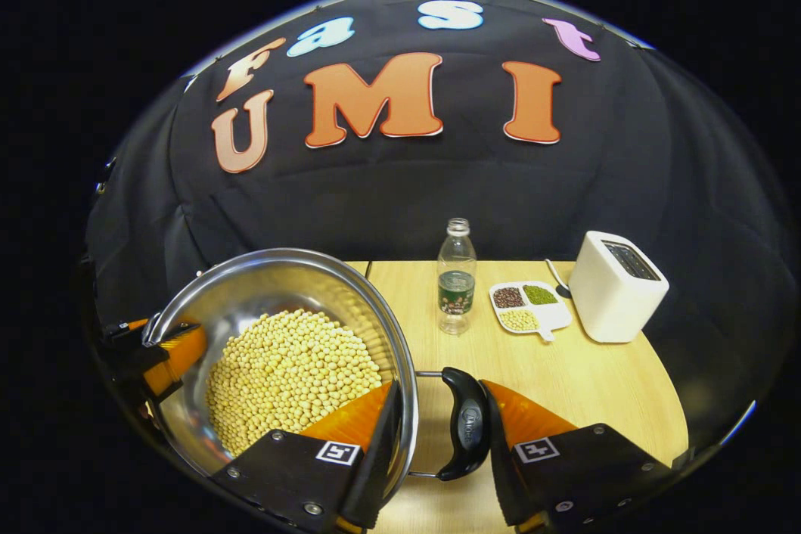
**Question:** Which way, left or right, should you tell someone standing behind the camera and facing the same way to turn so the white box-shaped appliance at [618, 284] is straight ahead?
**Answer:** Right

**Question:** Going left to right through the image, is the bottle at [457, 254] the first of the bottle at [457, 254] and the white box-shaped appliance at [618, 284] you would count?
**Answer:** Yes

